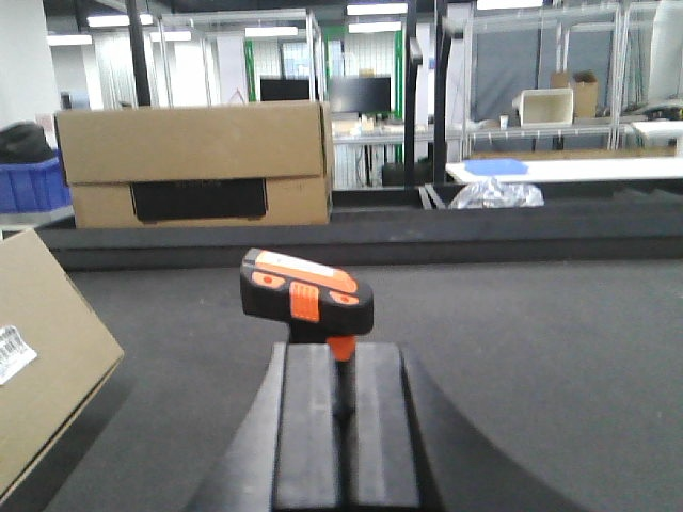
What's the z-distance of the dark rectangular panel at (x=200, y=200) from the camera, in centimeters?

99.9

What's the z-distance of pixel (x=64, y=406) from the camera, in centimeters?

47.5

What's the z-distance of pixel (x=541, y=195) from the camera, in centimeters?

185.5

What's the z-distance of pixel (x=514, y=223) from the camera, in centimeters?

94.2

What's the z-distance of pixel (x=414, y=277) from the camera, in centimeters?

88.7

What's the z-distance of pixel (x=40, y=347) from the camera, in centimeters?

47.6

